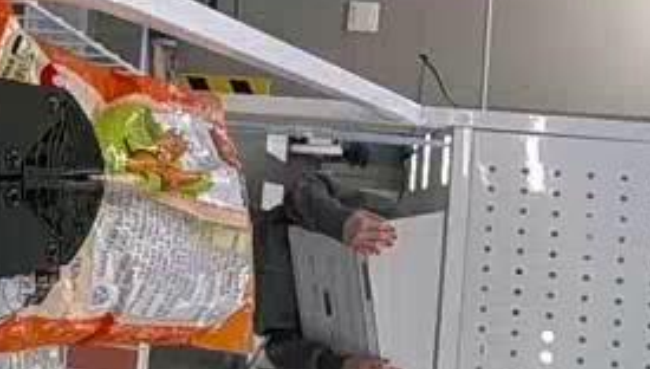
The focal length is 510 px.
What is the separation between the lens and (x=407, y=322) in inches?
45.83

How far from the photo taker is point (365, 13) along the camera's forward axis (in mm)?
2065

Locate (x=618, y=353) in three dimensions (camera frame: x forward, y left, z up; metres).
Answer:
(0.423, -0.227, -0.132)

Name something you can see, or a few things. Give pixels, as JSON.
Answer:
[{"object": "orange snack bag", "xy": [173, 261]}]

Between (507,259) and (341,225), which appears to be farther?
(341,225)

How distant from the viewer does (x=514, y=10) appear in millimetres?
2053

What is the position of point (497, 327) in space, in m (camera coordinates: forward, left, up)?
(0.425, -0.136, -0.114)

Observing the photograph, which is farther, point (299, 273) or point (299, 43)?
point (299, 43)

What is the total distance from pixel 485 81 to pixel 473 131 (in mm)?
1691

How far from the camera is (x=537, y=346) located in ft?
1.391

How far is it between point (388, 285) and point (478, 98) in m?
1.126

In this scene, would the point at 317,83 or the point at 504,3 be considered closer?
the point at 317,83

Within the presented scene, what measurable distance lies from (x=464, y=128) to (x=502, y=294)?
137mm

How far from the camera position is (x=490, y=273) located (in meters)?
0.427

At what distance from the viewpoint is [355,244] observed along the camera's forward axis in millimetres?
1087

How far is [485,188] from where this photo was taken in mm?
431

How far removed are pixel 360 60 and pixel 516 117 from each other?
1688 mm

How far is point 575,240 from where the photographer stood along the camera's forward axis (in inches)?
16.78
